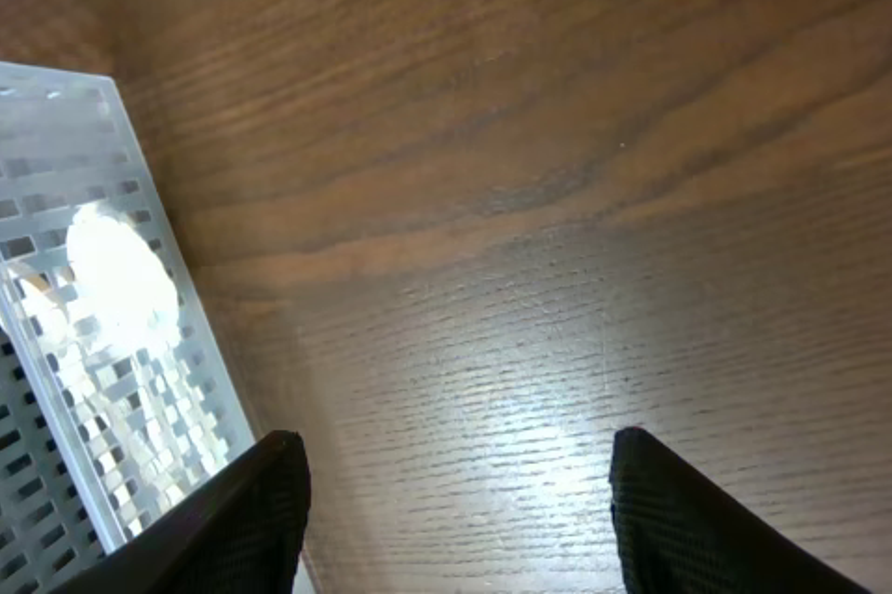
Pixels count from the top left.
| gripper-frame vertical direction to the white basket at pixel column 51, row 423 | down |
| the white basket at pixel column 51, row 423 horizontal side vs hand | left |
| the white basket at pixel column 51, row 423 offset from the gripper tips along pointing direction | 8.1 cm |
